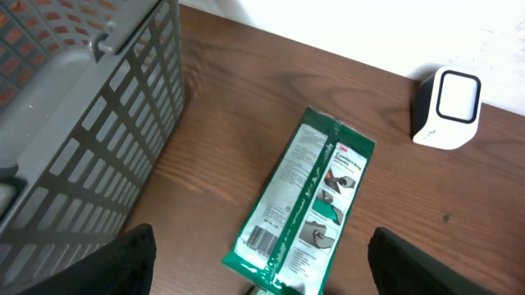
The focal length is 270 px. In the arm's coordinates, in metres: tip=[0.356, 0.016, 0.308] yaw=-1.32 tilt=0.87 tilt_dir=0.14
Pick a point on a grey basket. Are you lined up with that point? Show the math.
Grey basket: at (86, 160)
Going straight down, the gripper lands at: (233, 255)
Error right in the image ~ -0.121 m
Error up in the image ~ 0.062 m
Image right, in the arm's axes = (cos(yaw), sin(yaw)) = (cos(-1.32), sin(-1.32)) = (0.248, -0.969)
Image up, in the arm's axes = (-sin(yaw), cos(yaw)) = (0.969, 0.248)
Move = error right * image right + error up * image up = -0.121 * (0.248, -0.969) + 0.062 * (0.969, 0.248) = (0.030, 0.133) m
New position = tip + move = (0.356, 0.016) + (0.030, 0.133) = (0.386, 0.149) m
Distance to move = sqrt(0.030**2 + 0.133**2) = 0.136 m
Lined up (within 0.02 m)? 0.136 >= 0.02, so no
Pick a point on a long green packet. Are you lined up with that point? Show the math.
Long green packet: at (281, 253)
Going straight down, the gripper lands at: (233, 255)
Error right in the image ~ 0.065 m
Error up in the image ~ 0.003 m
Image right, in the arm's axes = (cos(yaw), sin(yaw)) = (cos(-1.32), sin(-1.32)) = (0.248, -0.969)
Image up, in the arm's axes = (-sin(yaw), cos(yaw)) = (0.969, 0.248)
Move = error right * image right + error up * image up = 0.065 * (0.248, -0.969) + 0.003 * (0.969, 0.248) = (0.019, -0.062) m
New position = tip + move = (0.356, 0.016) + (0.019, -0.062) = (0.375, -0.046) m
Distance to move = sqrt(0.019**2 + (-0.062)**2) = 0.065 m
Lined up (within 0.02 m)? 0.065 >= 0.02, so no
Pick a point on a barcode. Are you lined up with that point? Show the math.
Barcode: at (261, 242)
Going straight down, the gripper lands at: (233, 255)
Error right in the image ~ 0.036 m
Error up in the image ~ 0.017 m
Image right, in the arm's axes = (cos(yaw), sin(yaw)) = (cos(-1.32), sin(-1.32)) = (0.248, -0.969)
Image up, in the arm's axes = (-sin(yaw), cos(yaw)) = (0.969, 0.248)
Move = error right * image right + error up * image up = 0.036 * (0.248, -0.969) + 0.017 * (0.969, 0.248) = (0.025, -0.031) m
New position = tip + move = (0.356, 0.016) + (0.025, -0.031) = (0.381, -0.015) m
Distance to move = sqrt(0.025**2 + (-0.031)**2) = 0.040 m
Lined up (within 0.02 m)? 0.040 >= 0.02, so no
